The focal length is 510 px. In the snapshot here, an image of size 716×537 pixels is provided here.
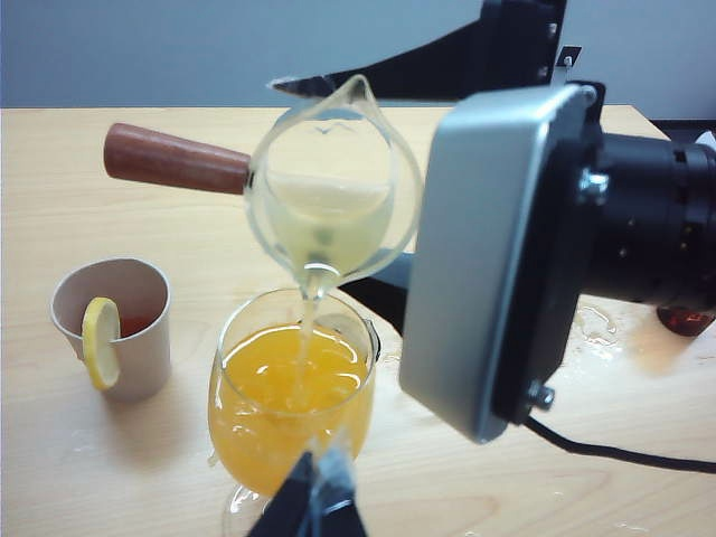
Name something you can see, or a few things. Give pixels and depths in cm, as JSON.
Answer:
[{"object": "brown wooden handle", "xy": [173, 160], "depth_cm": 16.8}, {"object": "goblet", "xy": [293, 404], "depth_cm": 21.9}, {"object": "lemon slice", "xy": [102, 345], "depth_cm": 30.6}]

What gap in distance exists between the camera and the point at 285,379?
22.7 centimetres

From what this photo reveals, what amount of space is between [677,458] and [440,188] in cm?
44.5

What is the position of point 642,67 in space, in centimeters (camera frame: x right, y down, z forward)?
(124.3, -91.4, 230.5)

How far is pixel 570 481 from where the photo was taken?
0.398 metres

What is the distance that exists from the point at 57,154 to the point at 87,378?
0.308 meters

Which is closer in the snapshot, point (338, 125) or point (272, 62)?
point (338, 125)

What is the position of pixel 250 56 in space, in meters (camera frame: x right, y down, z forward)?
(-0.386, -0.701, 1.677)

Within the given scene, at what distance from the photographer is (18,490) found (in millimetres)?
334

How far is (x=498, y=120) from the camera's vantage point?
92mm

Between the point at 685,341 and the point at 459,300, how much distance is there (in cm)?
52.7

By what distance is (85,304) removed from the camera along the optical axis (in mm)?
364

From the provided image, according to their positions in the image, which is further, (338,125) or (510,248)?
(338,125)

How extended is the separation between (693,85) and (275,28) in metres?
2.036

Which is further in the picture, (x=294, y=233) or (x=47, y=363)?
(x=47, y=363)

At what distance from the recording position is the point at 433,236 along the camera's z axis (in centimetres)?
10.3

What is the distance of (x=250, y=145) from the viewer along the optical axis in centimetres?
64.5

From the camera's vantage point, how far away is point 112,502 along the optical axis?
0.339 metres
